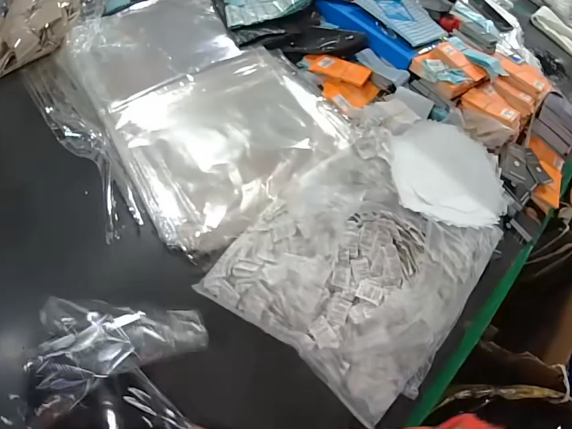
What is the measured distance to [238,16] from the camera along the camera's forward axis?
0.90 metres

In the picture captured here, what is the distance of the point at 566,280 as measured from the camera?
105.6 centimetres

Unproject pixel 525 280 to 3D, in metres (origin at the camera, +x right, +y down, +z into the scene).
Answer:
(0.814, 0.206, 1.224)

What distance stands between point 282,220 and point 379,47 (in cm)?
47.9

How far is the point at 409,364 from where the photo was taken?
0.57 m

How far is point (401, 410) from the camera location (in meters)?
0.55

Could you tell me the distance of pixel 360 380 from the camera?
54.9 cm

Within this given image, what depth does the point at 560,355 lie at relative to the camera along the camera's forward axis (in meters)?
0.91

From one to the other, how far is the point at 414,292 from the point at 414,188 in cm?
19.7

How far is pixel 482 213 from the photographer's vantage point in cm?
65.8

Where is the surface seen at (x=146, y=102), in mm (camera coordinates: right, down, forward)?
(-277, -224, 758)

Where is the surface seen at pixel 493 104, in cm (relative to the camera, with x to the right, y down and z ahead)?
(43.7, -25.5, 79.7)

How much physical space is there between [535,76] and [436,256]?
66.7 cm

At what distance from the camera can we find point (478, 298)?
0.69m

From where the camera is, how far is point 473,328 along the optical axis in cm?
63.7

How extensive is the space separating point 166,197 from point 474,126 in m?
0.58
